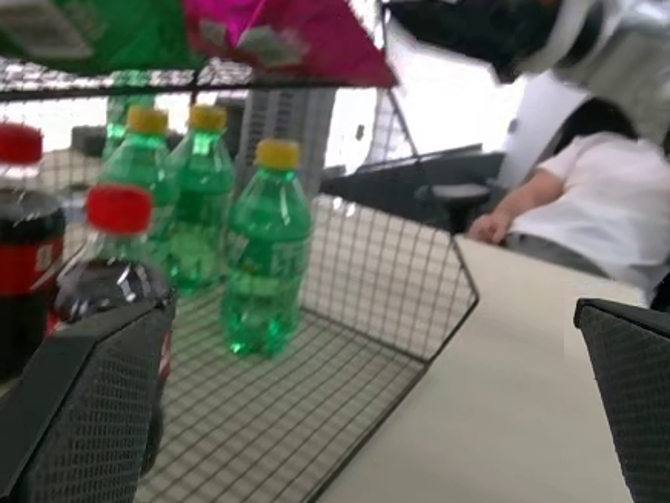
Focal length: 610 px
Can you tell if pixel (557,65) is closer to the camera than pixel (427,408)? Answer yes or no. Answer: Yes
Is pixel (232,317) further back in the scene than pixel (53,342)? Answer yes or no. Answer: Yes
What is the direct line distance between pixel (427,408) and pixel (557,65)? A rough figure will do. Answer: 0.24m
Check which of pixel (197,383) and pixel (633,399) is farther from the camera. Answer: Pixel (197,383)
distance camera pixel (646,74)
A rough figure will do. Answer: 0.36m
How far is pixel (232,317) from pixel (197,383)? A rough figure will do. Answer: 0.05m
